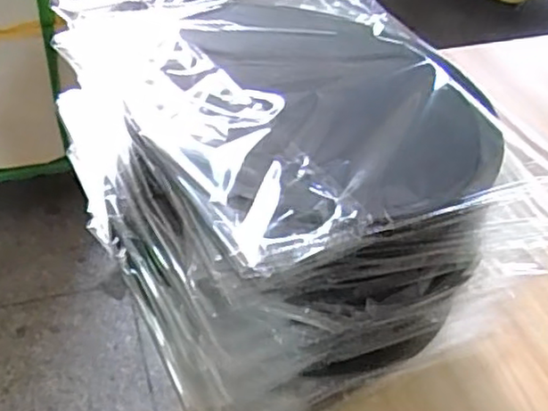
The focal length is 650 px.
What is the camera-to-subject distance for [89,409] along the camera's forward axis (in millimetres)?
1362

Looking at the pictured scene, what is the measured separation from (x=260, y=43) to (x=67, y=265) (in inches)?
51.38

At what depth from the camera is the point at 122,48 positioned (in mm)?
524

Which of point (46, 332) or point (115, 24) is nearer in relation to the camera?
point (115, 24)

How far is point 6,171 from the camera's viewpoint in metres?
1.550

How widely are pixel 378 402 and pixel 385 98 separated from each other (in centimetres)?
24.8

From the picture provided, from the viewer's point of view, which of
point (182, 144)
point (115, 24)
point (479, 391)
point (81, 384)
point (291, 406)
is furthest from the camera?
point (81, 384)

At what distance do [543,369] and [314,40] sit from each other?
34.3cm

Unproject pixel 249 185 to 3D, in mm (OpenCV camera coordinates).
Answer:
(-15, -12, 376)

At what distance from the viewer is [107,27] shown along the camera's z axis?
19.97 inches

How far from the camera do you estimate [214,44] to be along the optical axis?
0.476 meters

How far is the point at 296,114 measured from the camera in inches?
17.07

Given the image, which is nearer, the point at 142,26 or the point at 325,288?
the point at 325,288

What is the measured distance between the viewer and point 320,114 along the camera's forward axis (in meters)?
0.438

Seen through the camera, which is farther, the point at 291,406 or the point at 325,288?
the point at 291,406

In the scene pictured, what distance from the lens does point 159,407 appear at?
138.9cm

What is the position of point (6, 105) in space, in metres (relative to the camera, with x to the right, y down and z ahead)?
(-0.622, -0.231, 1.448)

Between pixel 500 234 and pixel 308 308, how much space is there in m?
0.138

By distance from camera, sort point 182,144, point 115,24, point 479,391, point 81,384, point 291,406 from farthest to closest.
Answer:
point 81,384, point 479,391, point 115,24, point 291,406, point 182,144

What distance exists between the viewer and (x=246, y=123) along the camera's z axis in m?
0.415

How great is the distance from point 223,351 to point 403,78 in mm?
239

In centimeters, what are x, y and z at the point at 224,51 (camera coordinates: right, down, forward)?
(-3.7, -11.4, 47.5)

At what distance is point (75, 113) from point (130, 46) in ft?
0.291
